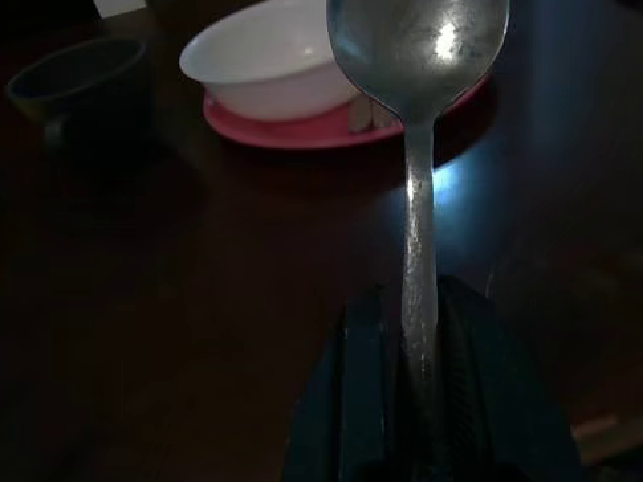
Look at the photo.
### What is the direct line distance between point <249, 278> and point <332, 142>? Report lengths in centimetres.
10.4 cm

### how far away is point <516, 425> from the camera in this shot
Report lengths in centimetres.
7.0 cm

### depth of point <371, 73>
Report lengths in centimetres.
13.2 cm

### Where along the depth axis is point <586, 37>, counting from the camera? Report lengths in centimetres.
43.3 cm

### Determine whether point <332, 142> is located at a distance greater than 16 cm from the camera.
yes

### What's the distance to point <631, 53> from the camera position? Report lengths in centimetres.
39.5 cm

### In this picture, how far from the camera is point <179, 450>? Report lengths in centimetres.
21.9 cm

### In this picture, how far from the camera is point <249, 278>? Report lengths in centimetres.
28.5 cm

